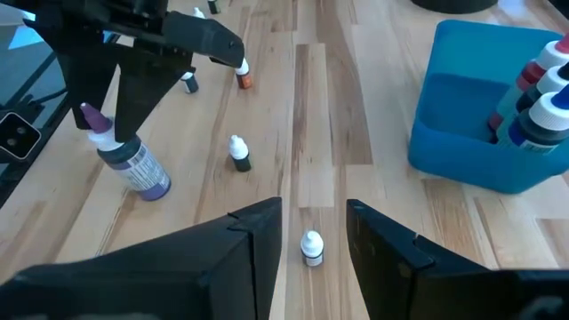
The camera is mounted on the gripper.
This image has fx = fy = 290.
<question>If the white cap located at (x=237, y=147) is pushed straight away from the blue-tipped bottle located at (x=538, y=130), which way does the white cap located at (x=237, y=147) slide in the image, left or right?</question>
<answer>left</answer>
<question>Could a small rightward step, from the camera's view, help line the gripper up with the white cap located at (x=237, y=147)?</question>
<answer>no</answer>
